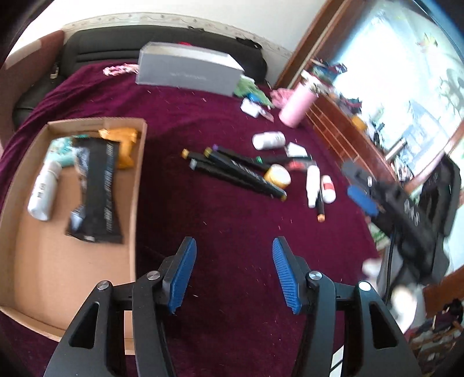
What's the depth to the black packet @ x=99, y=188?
0.151 meters.
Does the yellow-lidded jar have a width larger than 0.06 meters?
No.
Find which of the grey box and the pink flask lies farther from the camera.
The pink flask.
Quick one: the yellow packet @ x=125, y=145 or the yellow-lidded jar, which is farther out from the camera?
The yellow-lidded jar.
